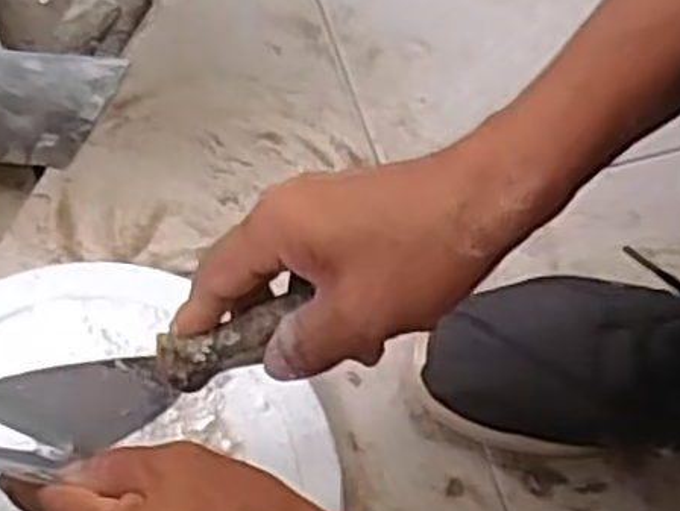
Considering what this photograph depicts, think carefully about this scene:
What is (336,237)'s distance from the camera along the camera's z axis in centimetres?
38.3

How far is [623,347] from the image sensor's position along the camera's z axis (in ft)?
2.057

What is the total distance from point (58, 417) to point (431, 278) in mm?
206

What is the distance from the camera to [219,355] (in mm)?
442

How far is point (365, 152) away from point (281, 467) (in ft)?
0.774

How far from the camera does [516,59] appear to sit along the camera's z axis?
0.817 meters

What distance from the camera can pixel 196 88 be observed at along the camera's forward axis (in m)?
0.762

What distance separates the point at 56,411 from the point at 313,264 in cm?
16.4

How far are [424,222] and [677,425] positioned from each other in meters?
0.287

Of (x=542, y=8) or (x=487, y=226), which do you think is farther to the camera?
(x=542, y=8)

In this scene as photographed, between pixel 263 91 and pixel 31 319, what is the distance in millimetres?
242

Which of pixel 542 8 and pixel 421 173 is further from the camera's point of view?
pixel 542 8

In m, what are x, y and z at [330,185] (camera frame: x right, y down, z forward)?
(-0.004, -0.025, 0.394)

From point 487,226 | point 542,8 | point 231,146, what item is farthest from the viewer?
point 542,8

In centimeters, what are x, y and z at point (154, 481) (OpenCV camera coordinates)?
(-7.2, 8.8, 39.8)

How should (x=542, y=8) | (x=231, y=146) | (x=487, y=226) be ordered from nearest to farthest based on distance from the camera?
1. (x=487, y=226)
2. (x=231, y=146)
3. (x=542, y=8)

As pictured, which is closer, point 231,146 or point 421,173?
point 421,173

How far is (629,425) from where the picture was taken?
61.4cm

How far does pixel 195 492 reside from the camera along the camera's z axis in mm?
395

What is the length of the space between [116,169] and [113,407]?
0.921 feet

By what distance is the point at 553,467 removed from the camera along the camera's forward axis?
2.225 ft

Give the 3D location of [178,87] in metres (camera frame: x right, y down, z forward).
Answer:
(-0.117, -0.121, 0.761)

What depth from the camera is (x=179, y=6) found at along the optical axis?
79.3 centimetres
